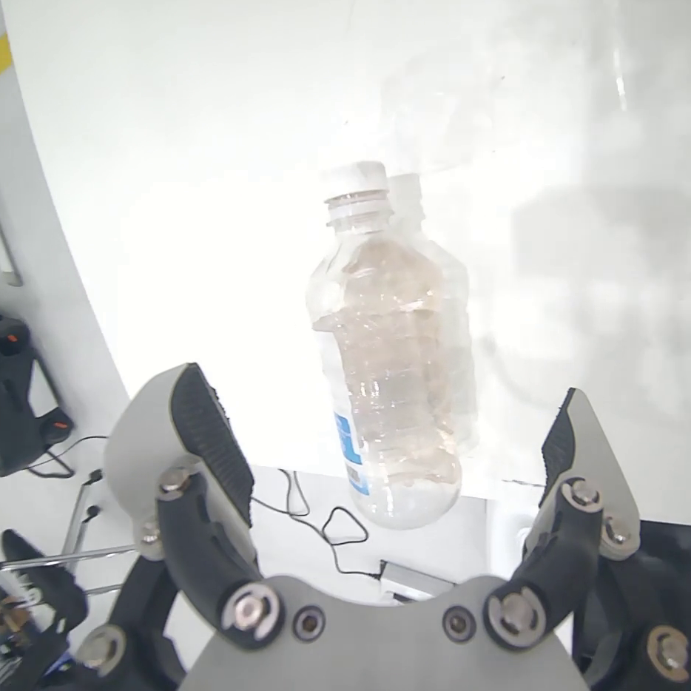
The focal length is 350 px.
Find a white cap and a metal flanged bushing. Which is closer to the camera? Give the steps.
White cap: pixel (357, 177), depth ≈ 14.3 cm
Metal flanged bushing: pixel (518, 616), depth ≈ 5.8 cm
Compare the depths: 5.8 < 14.3
Closer: metal flanged bushing
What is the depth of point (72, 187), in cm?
25.1
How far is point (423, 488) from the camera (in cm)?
18.8
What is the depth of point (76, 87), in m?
0.215
